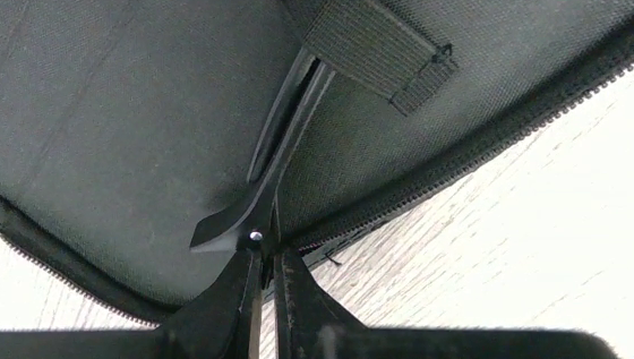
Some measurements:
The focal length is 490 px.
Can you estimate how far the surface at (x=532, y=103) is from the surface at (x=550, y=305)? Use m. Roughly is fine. About 0.07 m.
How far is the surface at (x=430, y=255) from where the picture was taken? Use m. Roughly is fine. About 0.15 m.
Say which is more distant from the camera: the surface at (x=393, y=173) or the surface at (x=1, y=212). The surface at (x=1, y=212).
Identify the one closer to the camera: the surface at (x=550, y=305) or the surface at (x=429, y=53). The surface at (x=429, y=53).
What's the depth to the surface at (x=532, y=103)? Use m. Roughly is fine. About 0.11 m.
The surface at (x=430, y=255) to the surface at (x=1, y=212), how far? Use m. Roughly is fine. About 0.14 m.
